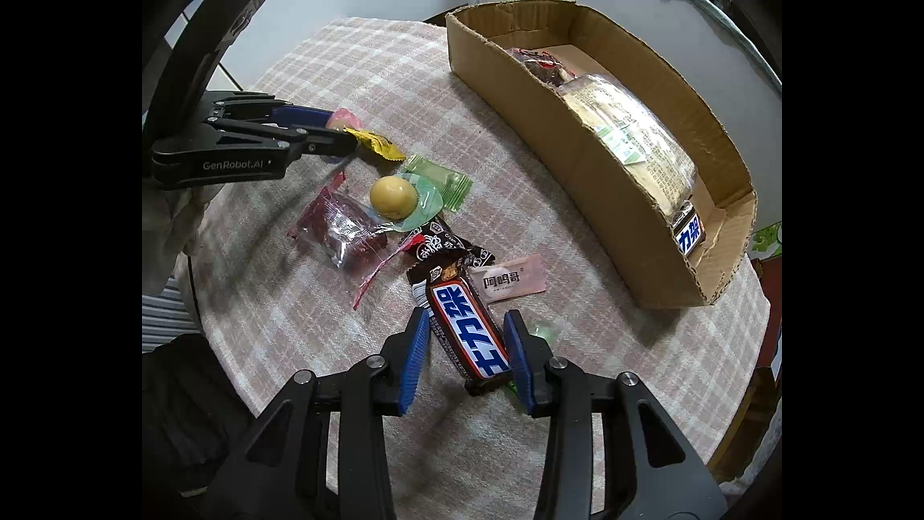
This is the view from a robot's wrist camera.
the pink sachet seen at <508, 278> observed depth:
13.3 cm
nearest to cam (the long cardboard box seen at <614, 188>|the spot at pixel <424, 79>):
the long cardboard box seen at <614, 188>
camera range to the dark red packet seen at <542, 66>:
12.9 cm
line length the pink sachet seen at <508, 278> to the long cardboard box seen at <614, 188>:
7.4 cm
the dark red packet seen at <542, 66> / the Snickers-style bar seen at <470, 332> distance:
17.6 cm
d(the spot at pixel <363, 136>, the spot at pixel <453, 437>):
20.2 cm
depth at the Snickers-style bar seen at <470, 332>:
11.2 cm
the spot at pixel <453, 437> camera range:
11.7 cm
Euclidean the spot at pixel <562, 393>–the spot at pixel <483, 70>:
18.0 cm
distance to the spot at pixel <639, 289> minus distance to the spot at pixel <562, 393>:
6.4 cm
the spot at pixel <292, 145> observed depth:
10.2 cm
